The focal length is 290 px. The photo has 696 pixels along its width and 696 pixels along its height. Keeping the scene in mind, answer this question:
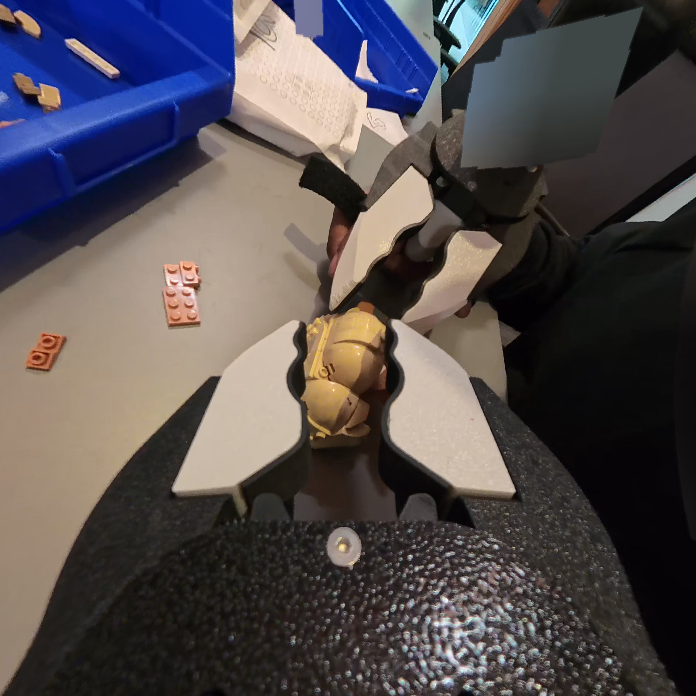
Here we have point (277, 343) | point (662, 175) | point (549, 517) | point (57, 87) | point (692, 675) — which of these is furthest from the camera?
point (662, 175)

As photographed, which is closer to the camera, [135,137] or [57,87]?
[135,137]

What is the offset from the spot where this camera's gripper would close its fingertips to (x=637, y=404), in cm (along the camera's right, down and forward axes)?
(19.0, 4.8, 4.9)

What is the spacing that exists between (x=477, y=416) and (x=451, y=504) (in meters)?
0.026

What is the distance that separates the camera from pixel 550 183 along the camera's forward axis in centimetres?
64.6

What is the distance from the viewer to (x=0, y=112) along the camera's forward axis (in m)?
0.165

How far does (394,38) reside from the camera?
60.5cm

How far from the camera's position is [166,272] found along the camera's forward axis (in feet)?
0.561

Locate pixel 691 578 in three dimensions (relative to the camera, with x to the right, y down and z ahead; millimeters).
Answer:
(165, 110, 140)

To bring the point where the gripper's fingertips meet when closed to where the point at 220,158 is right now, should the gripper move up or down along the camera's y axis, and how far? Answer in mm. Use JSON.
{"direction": "up", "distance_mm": 141}

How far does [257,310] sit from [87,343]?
3.41 inches

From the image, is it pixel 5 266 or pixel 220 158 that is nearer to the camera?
pixel 5 266

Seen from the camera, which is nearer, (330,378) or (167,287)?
(330,378)

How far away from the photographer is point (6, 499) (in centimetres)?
10.9

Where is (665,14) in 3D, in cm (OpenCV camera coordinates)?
(10.0, -10.5, 9.2)

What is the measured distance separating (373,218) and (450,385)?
109 millimetres

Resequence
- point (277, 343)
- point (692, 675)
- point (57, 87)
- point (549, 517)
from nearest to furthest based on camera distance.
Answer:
1. point (549, 517)
2. point (277, 343)
3. point (692, 675)
4. point (57, 87)

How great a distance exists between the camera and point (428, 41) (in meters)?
1.057

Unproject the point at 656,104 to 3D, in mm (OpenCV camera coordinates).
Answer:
(533, -421, 504)

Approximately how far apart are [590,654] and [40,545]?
16.5 centimetres

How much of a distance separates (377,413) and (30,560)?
16.7 centimetres

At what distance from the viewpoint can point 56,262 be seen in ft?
0.490

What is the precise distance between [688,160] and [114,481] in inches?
32.98

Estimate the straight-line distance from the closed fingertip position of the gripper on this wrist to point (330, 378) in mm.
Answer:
28

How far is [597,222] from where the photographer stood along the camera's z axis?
608mm

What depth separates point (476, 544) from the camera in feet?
0.162

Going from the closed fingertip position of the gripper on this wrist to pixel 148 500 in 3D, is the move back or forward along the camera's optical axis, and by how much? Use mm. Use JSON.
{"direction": "back", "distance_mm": 83}
